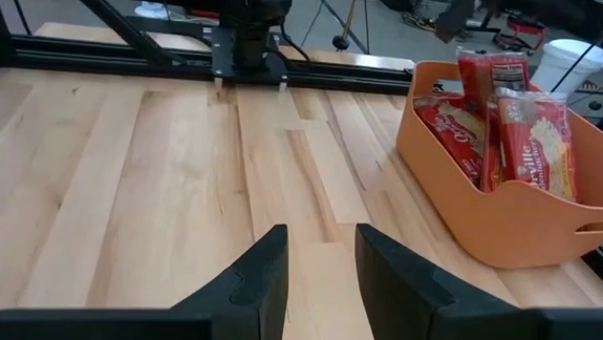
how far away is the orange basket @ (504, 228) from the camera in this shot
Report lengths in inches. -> about 13 in
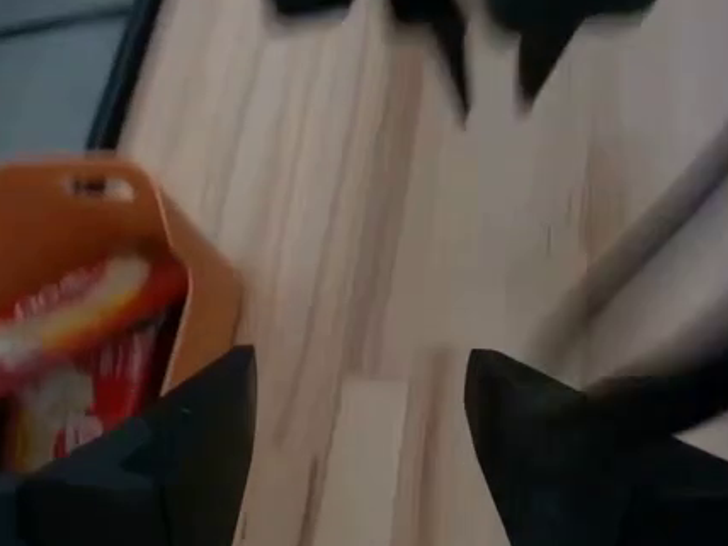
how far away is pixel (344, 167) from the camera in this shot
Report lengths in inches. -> about 16 in
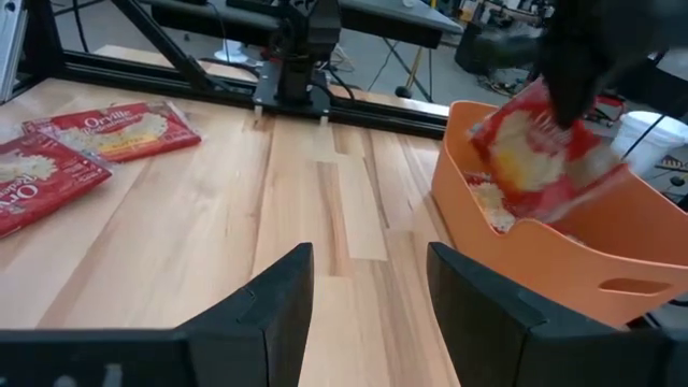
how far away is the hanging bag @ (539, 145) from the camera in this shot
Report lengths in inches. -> about 15 in
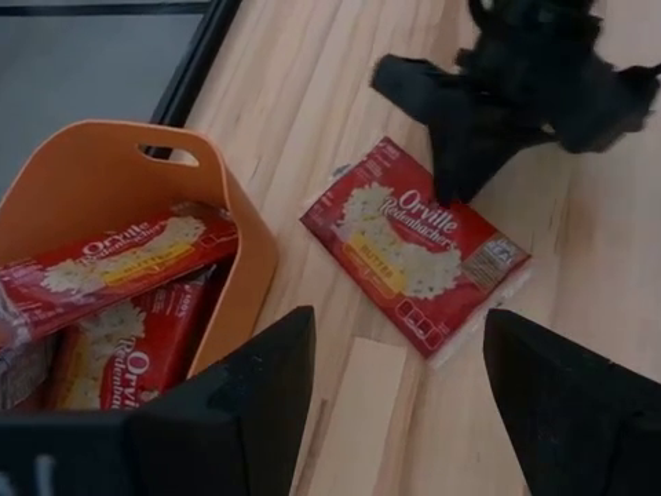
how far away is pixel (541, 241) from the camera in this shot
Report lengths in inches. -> about 13 in
